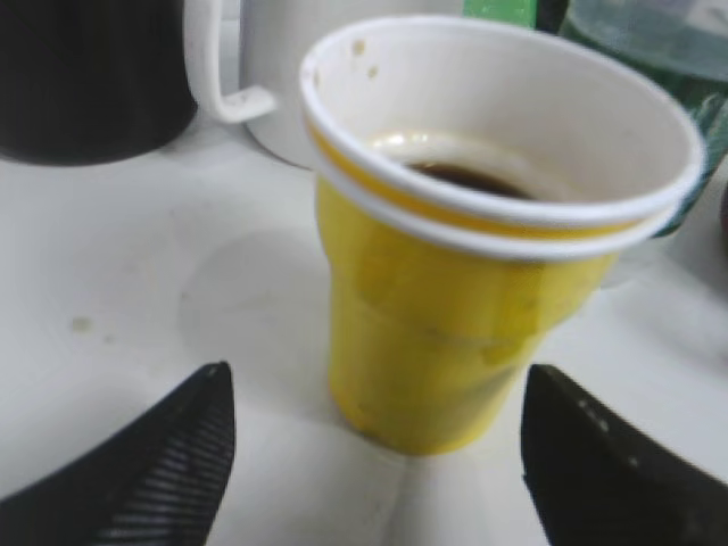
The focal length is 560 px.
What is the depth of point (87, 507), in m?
0.069
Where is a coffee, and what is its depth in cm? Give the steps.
Pixel: (471, 179)
Edge pixels: (410, 164), (526, 193)
Apparent span = √((526 - 410)² + (193 - 164)²) = 120 px
Real span ≈ 2.8 cm
Depth = focal length × real span / apparent span = 560 × 2.8 / 120 = 13.1 cm
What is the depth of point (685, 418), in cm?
15.9
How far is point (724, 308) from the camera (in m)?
0.196
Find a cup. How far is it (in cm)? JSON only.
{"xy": [453, 278], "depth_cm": 8.8}
